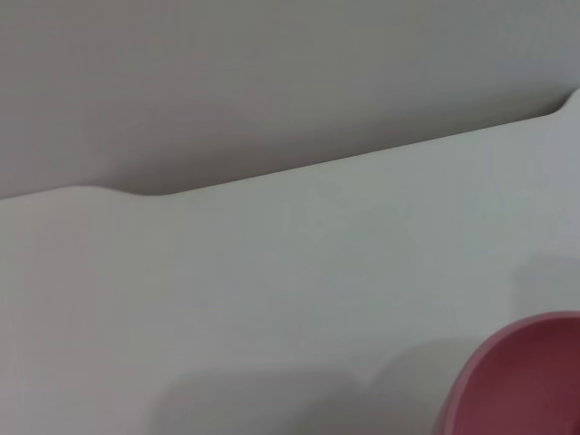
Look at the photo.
> how far away is point column 365, row 203 from the camera in this shot
[A] 0.377 m [B] 0.193 m
[A] 0.377 m
> Given point column 476, row 216 and point column 250, row 349, return the one closer to the camera.
[A] point column 250, row 349 [B] point column 476, row 216
[A] point column 250, row 349
> I need to know if point column 32, row 108 is closer than 0.6 m to the camera.
[A] Yes [B] No
[A] Yes
